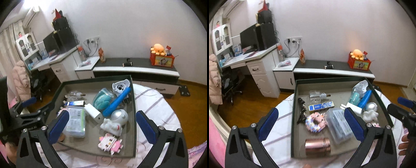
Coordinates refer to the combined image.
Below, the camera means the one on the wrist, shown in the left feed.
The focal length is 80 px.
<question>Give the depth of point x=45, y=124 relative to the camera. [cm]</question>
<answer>Its depth is about 20.4 cm.</answer>
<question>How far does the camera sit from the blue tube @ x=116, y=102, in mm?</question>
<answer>Around 207 mm.</answer>
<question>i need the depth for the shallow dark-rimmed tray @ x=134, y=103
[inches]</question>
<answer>Somewhere near 7.0 in.</answer>
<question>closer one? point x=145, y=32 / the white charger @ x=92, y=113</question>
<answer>The closer one is the white charger @ x=92, y=113.</answer>
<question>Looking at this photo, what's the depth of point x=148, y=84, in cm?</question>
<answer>88.3 cm, roughly.</answer>
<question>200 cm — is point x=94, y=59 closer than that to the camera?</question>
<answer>Yes.</answer>
